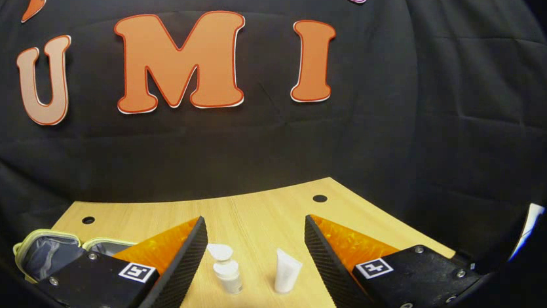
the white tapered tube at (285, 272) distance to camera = 31.4 cm
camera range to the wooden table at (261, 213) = 66.5 cm
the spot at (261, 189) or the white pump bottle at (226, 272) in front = the white pump bottle at (226, 272)
